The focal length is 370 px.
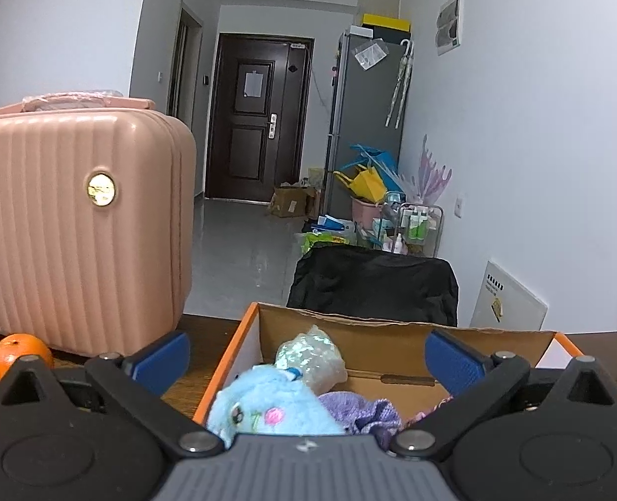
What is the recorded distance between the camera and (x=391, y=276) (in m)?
1.089

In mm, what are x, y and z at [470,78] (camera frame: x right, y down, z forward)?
(798, -847, 1563)

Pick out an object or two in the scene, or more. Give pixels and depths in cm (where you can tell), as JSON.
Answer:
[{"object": "orange", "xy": [19, 350]}, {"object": "cardboard box", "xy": [402, 339], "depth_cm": 34.2}, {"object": "blue plush toy", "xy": [268, 409], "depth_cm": 16.1}, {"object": "pink suitcase", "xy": [58, 228], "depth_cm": 25.8}, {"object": "wooden table", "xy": [206, 332], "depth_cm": 40.7}, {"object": "iridescent pouch", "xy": [310, 357], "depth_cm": 29.7}]

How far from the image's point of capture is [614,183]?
0.693m

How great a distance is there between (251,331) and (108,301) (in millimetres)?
127

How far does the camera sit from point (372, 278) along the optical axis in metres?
1.101

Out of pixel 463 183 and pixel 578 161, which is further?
pixel 463 183

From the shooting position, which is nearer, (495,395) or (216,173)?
(495,395)

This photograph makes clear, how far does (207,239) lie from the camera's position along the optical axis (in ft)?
10.226

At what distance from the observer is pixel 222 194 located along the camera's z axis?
4594mm

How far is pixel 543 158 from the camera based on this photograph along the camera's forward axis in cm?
102.2

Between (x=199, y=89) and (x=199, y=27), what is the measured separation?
2.346ft

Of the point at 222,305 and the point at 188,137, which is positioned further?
the point at 222,305

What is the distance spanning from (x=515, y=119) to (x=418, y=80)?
137.3cm

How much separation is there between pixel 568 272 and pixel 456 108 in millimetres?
1176

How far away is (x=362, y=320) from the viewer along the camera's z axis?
34.2cm

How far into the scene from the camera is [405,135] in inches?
104.35

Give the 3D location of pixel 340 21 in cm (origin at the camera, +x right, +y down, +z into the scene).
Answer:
(38.6, -278.1, 387.5)
